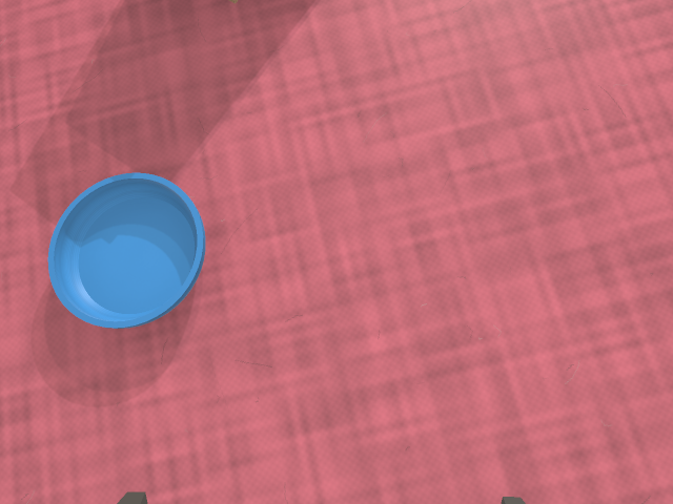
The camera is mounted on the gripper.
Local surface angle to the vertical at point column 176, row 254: 90°
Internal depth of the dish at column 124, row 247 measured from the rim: 0.3 in
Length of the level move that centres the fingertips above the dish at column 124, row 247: 4.1 in
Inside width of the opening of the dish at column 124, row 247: 2.0 in
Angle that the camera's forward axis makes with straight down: 17°
